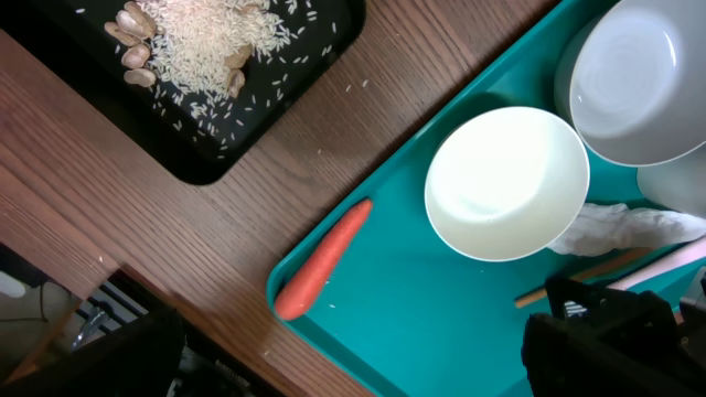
**Question:** wrist view, how much up or down to line the jaws with the teal tray @ x=420, y=331? Report lengths in centimeters. Roughly is fine.
**Answer:** 21 cm down

**Question:** gripper pushed 40 cm where it points... still short of the teal tray @ x=420, y=331?
**Answer:** No

**Question:** The gripper should point straight at the round white bowl @ x=631, y=95. How far must it move in each in-plane direction? Report lengths in centimeters. Roughly is fine.
**Answer:** 22 cm to the right / 2 cm up

